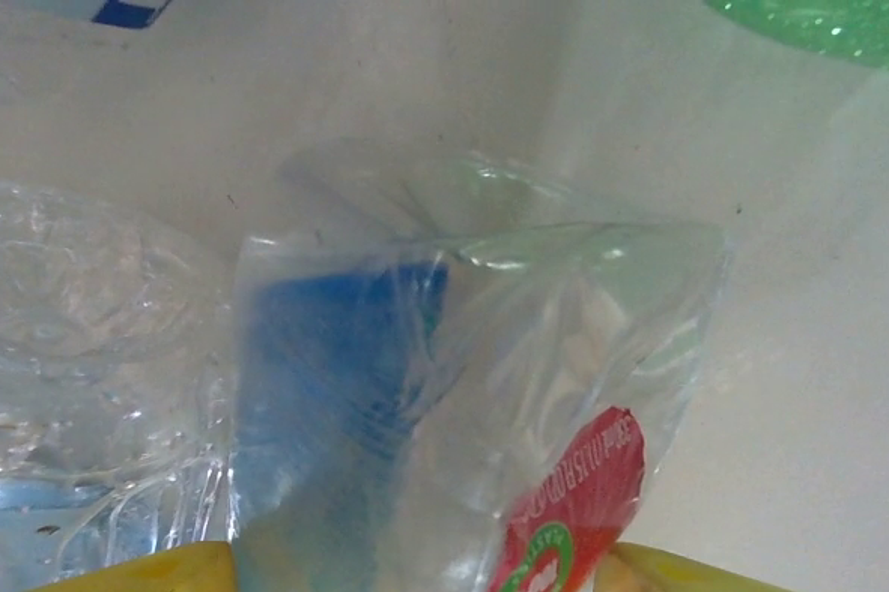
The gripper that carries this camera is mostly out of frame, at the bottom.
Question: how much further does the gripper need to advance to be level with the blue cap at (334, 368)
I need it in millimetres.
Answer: 7 mm.

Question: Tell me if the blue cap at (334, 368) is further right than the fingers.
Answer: No.

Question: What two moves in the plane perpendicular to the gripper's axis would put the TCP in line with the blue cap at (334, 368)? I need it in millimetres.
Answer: Left 12 mm, up 33 mm.

